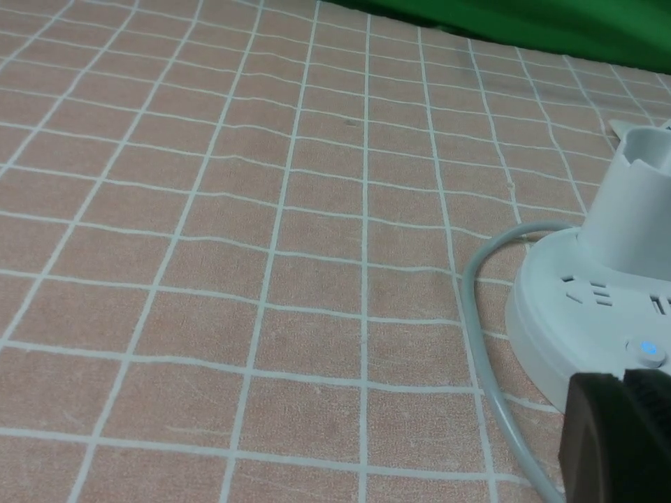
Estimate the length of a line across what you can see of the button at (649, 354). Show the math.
Real span ~ 1.5 cm
Endpoints: (633, 339), (660, 365)
Apparent span = sqrt((660 - 633)**2 + (365 - 339)**2) = 37 px
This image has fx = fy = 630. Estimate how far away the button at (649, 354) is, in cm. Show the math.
Distance from the camera = focal length * real span / apparent span = 630 * 1.5 / 37 = 25.5 cm
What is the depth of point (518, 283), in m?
0.314
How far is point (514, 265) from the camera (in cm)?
36.2
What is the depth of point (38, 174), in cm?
35.9
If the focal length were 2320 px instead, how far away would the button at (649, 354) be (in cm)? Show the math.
Distance from the camera = focal length * real span / apparent span = 2320 * 1.5 / 37 = 94.1 cm
